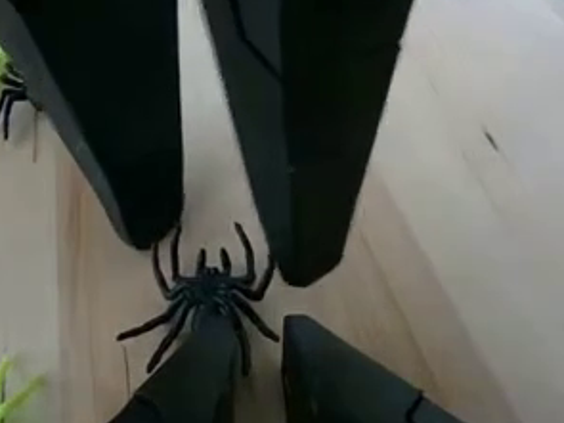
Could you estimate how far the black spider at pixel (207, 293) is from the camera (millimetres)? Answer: Around 118 millimetres.
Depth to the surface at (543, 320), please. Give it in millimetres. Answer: That's 114 millimetres.
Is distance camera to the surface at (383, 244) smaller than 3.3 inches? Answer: No
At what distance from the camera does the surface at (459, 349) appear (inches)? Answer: 4 inches from the camera.
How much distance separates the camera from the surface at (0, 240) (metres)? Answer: Somewhere near 0.13 metres.
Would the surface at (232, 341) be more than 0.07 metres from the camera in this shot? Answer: Yes
